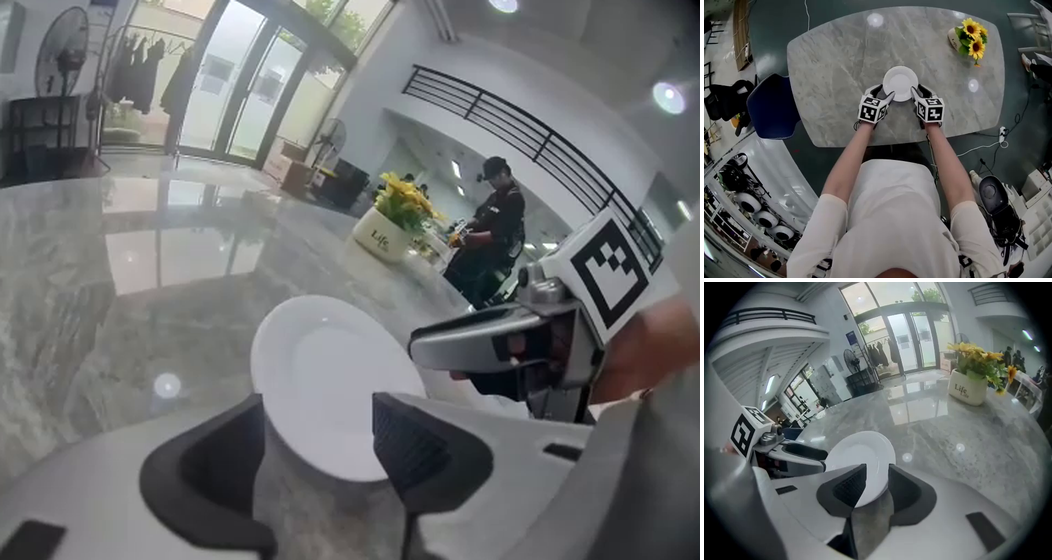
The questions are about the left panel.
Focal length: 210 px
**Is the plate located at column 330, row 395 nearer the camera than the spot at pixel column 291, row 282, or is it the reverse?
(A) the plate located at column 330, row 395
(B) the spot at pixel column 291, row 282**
(A)

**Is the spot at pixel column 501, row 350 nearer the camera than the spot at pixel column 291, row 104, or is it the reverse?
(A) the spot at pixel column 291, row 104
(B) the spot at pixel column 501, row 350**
(B)

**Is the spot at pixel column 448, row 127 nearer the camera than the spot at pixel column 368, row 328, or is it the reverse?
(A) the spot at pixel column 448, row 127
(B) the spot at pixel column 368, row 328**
(B)

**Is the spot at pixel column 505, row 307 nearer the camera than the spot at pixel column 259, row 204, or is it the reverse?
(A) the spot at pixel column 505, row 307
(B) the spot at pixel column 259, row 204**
(A)

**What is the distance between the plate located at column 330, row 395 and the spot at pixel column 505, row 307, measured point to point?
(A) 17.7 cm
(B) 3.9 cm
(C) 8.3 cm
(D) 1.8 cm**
(A)

